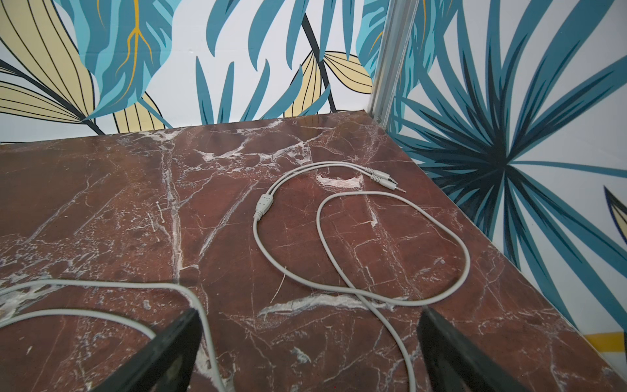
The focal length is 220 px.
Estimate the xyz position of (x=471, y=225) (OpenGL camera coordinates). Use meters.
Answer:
(0.190, -0.037, -0.257)

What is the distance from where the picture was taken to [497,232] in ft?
0.96

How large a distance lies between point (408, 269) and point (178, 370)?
0.20 metres

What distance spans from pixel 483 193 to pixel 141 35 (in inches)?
21.07

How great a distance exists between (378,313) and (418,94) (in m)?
0.36

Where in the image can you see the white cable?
(265,203)

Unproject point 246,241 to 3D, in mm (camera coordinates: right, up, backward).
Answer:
(-64, -49, -232)

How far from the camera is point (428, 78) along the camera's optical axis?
1.190 feet

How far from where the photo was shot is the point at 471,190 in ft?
1.05

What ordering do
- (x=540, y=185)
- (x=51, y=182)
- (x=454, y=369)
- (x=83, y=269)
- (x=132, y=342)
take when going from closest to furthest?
(x=454, y=369), (x=132, y=342), (x=83, y=269), (x=540, y=185), (x=51, y=182)

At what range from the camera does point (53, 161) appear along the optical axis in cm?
31.0

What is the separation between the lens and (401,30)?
38.9 centimetres

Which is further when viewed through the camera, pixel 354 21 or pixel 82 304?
pixel 354 21

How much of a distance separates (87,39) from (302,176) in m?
0.36

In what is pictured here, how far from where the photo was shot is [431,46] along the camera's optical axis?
1.145 ft

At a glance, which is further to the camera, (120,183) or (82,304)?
(120,183)

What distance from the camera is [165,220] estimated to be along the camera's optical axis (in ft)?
0.81

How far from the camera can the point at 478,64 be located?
28.3cm
